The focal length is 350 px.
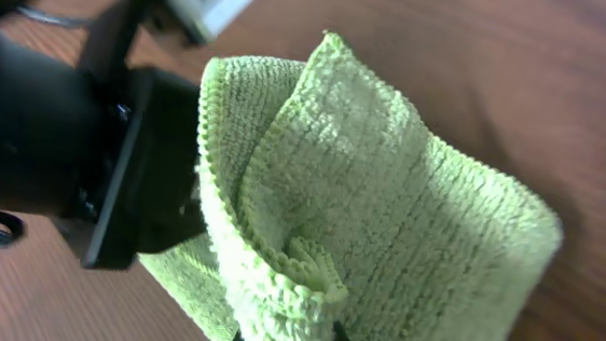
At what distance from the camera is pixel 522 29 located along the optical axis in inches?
8.40

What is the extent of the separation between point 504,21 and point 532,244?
0.470ft

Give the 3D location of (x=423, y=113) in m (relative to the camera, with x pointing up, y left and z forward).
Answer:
(0.033, -0.069, 0.206)

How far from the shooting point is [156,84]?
0.10m

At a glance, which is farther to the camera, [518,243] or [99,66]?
[518,243]

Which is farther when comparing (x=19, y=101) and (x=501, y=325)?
(x=501, y=325)

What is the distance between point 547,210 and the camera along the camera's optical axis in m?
0.15

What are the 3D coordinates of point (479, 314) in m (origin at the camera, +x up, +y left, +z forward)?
(-0.059, -0.072, 0.145)

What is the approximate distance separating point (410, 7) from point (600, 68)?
115 millimetres

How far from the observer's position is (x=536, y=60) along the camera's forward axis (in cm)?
20.2

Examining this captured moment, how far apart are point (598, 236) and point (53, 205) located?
0.22 metres

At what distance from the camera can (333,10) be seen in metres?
0.27

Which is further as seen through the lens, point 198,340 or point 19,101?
point 198,340

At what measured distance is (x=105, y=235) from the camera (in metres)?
0.10

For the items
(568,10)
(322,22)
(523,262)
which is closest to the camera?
(523,262)

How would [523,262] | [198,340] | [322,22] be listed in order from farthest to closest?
[322,22] → [198,340] → [523,262]

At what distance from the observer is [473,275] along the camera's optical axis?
148 millimetres

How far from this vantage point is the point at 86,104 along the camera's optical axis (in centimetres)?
11.2

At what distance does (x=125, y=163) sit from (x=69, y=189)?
0.02 metres

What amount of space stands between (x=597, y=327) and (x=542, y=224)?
0.04 metres

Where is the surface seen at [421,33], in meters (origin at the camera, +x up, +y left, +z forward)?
(0.089, -0.076, 0.232)

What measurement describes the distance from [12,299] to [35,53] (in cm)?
20.8

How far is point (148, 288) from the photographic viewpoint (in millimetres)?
204
